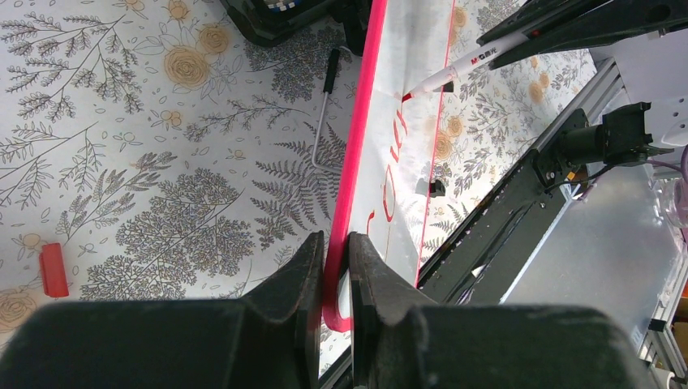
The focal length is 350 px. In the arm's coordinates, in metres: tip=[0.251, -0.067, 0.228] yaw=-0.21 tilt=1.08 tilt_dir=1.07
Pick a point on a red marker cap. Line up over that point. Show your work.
Red marker cap: pixel (51, 262)
Going straight down, the gripper lands at: (236, 242)
Offset right in the picture ≈ -0.140 m
Offset up in the picture ≈ -0.016 m
Picture right, in the arm's axes = (cos(yaw), sin(yaw)) = (cos(-0.21), sin(-0.21)) = (0.978, -0.208)
Picture up, in the arm's axes = (-sin(yaw), cos(yaw)) = (0.208, 0.978)
Move = offset right × picture right + offset up × picture up = -0.140 × (0.978, -0.208) + (-0.016) × (0.208, 0.978) = (-0.140, 0.013) m
New position = tip + move = (0.251, -0.067) + (-0.140, 0.013) = (0.111, -0.054) m
Distance to move = √((-0.140)² + 0.013²) = 0.141 m
Lined up before moving (within 0.02 m)? 0.141 ≥ 0.02, so no
